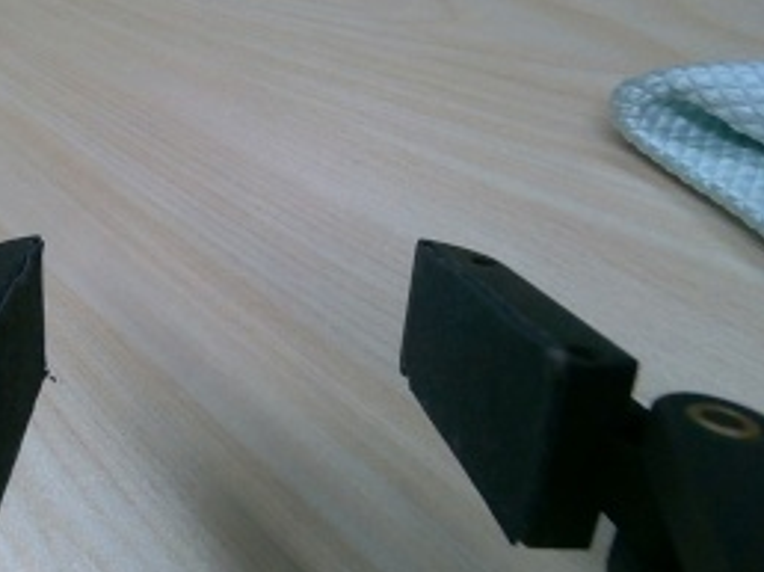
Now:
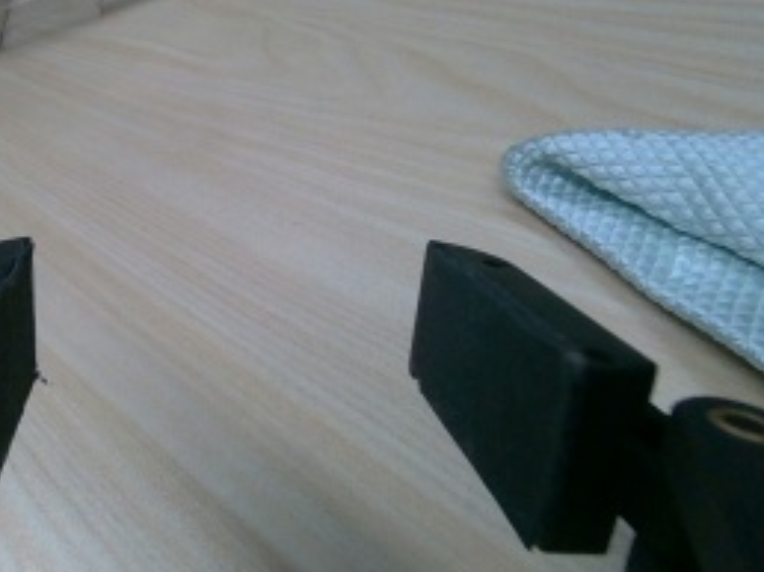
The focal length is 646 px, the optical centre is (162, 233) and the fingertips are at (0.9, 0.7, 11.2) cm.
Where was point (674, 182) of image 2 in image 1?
out of view
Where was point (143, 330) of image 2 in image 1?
[182, 276]
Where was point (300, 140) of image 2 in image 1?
[361, 68]
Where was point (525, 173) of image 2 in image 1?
[641, 112]
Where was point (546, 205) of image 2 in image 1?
[666, 151]
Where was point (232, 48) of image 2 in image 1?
out of view
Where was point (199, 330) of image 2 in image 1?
[247, 278]
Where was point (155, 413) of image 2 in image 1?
[197, 370]
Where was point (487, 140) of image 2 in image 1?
[586, 74]
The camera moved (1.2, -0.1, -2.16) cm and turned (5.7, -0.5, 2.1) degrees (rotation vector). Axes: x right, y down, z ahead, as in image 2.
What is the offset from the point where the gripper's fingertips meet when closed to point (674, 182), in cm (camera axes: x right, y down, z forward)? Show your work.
In image 1: out of view, so can't triangulate
Estimated depth ≈ 13.3 cm
Right of the camera ≈ 10.7 cm
Down from the camera ≈ -1.1 cm
From the fingertips = (right, down, depth) − fingertips = (10.7, -1.1, 13.3) − (0.9, 0.7, 11.2) = (9.8, -1.8, 2.1) cm
Would the fingertips close on that exact spot? no
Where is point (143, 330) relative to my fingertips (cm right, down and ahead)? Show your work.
In image 1: (182, 276)
Lens distortion: small
Corrected for the turn = (182, 276) rotated by (-5.7, 0.5, -2.1) degrees = (191, 340)
Parallax in x = 191 − 143 = 48 px
Pixels from centre = 191 − 162 = 29 px
Depth = (focal length × move right − pixels from centre × move ahead) / parallax = (646 × 1.2 − 29 × (-2.16)) / 48 = (775.2 − (-62.64)) / 48 = 837.84 / 48 = 17.5 cm
Right of the camera = (x − centre x) × depth / focal length = (143 − 162) × 17.5 / 646 = -0.5 cm
Down from the camera = (y − centre y) × depth / focal length = (330 − 233) × 17.5 / 646 = 2.6 cm
From the fingertips = (right, down, depth) − fingertips = (-0.5, 2.6, 17.5) − (0.9, 0.7, 11.2) = (-1.4, 1.9, 6.3) cm
Would the fingertips close on that exact spot? no
